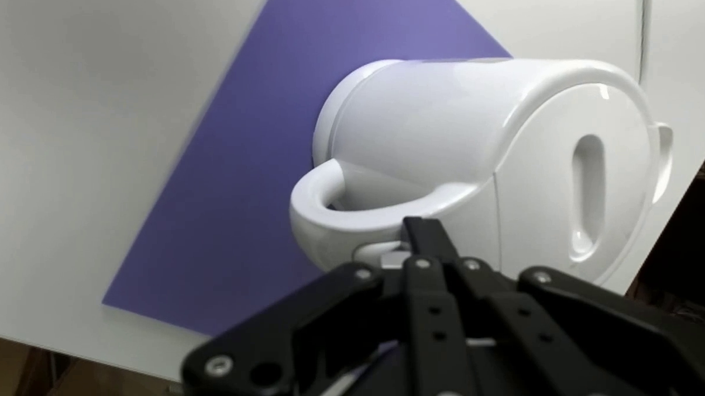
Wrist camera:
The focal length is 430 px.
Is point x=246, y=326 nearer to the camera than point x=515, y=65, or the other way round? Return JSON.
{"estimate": "point x=246, y=326"}

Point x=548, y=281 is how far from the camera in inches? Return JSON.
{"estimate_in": 4.6}

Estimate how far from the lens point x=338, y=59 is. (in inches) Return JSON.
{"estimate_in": 12.6}

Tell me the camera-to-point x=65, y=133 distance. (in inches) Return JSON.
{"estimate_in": 10.2}

